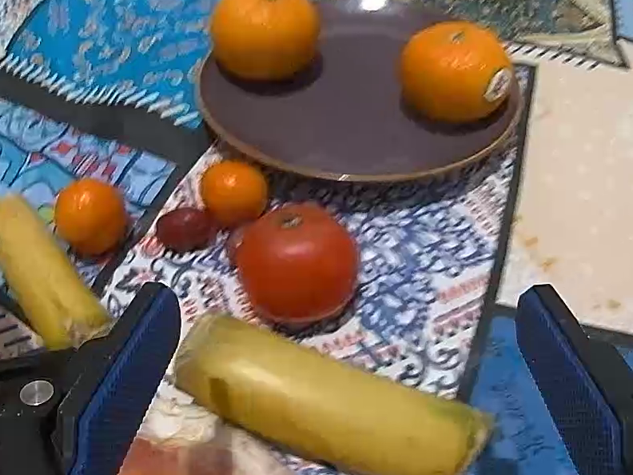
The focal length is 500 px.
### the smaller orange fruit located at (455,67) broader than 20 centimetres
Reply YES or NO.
NO

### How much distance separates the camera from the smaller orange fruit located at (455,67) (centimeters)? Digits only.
25.2

